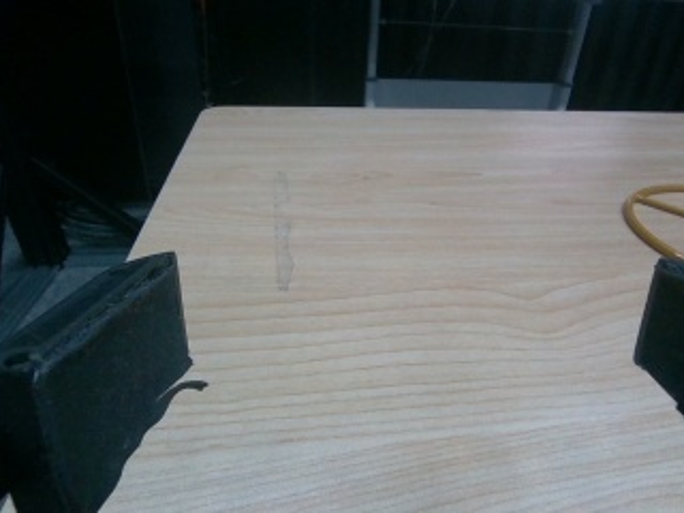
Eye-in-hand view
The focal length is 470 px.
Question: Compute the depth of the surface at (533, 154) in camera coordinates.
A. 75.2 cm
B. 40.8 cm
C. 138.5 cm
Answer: B

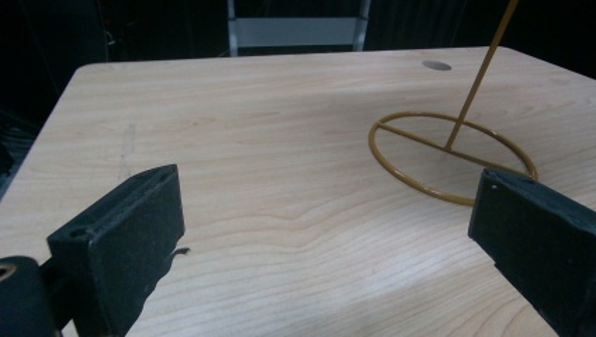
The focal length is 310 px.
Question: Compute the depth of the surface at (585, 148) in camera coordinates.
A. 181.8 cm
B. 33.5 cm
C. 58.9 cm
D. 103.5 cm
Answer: B

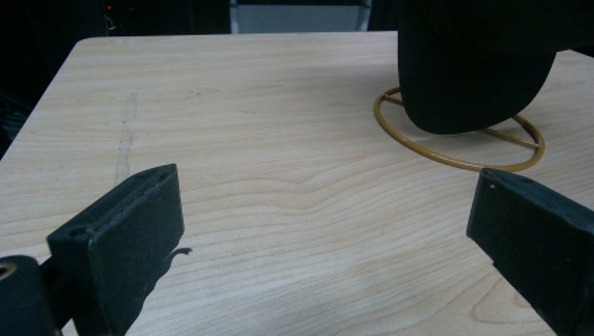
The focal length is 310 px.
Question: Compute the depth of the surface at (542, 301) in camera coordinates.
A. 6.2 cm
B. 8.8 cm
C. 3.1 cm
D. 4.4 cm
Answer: A

